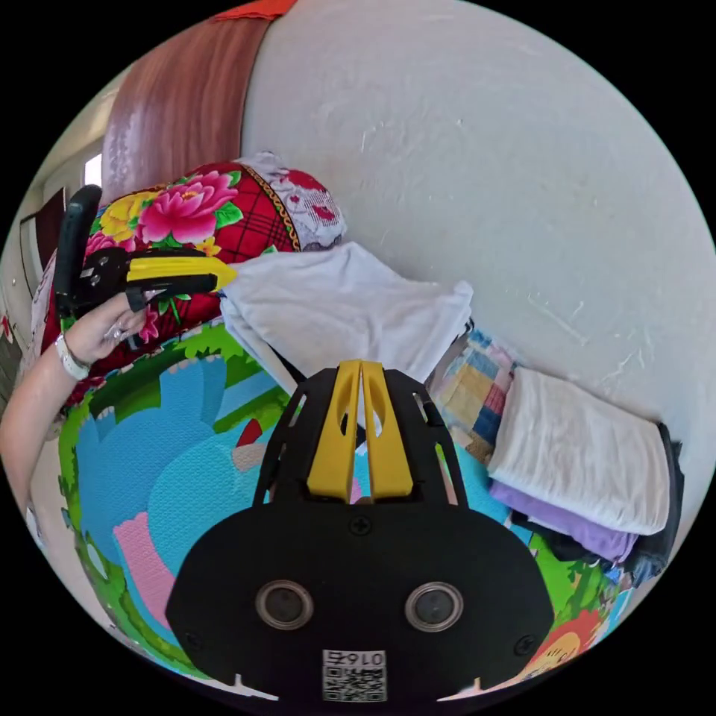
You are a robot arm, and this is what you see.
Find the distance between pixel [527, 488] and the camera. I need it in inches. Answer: 8.8 inches
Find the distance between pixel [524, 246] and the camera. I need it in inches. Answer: 14.4 inches
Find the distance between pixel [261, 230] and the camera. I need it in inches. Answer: 17.6 inches
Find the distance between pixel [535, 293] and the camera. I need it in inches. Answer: 15.8 inches
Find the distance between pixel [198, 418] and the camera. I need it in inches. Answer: 11.7 inches
